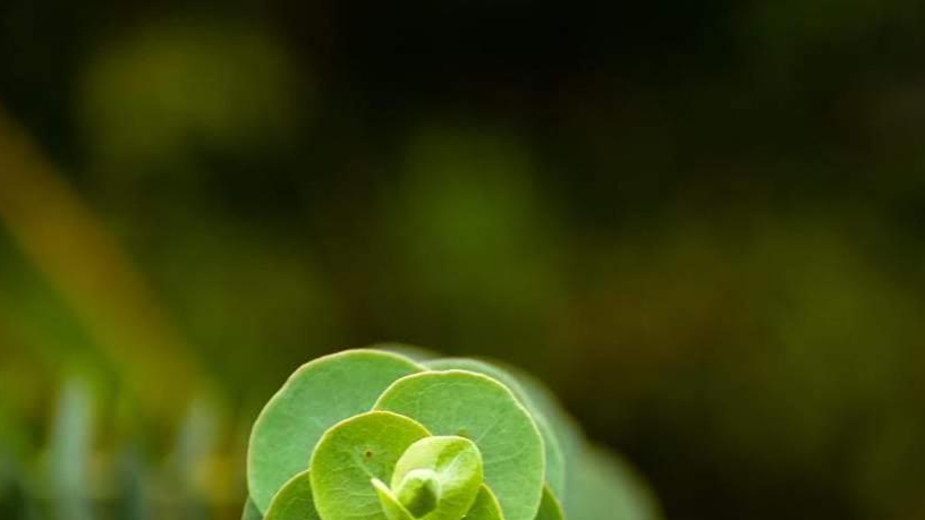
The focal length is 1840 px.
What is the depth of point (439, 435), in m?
0.258
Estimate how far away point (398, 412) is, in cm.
25.7
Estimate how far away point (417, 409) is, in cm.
25.8
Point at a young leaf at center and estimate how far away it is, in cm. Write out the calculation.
Location: (483, 428)
Edges: (422, 374), (542, 495)
Span in the image = √((542 - 422)² + (495 - 374)²) = 170 px
Physical span ≈ 2.4 cm
Distance = focal length · physical span / span in the image = 1840 · 2.4 / 170 = 26.0 cm
